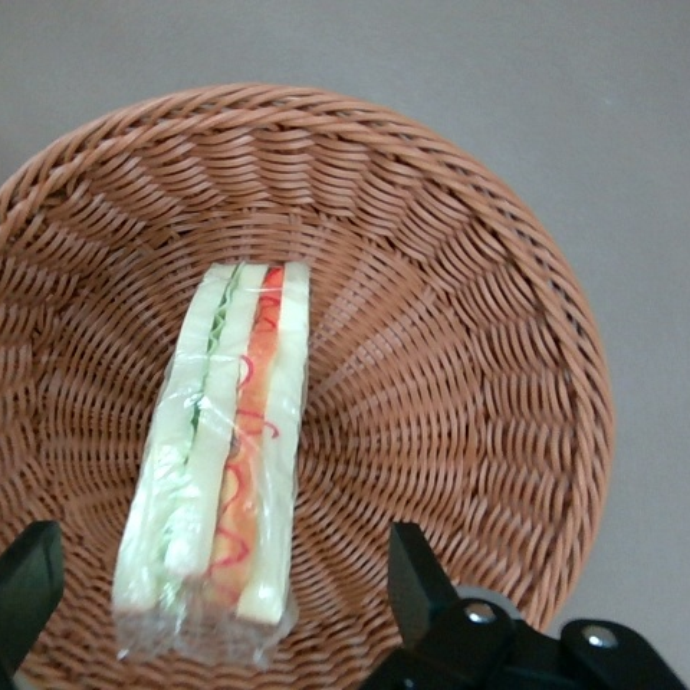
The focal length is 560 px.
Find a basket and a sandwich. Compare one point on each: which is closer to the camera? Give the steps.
Basket: at (454, 360), depth ≈ 26.1 cm
Sandwich: at (232, 431), depth ≈ 18.9 cm
Compare the depths: 18.9 < 26.1
Closer: sandwich
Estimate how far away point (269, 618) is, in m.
0.161
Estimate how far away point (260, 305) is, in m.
0.229
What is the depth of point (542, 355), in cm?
22.7
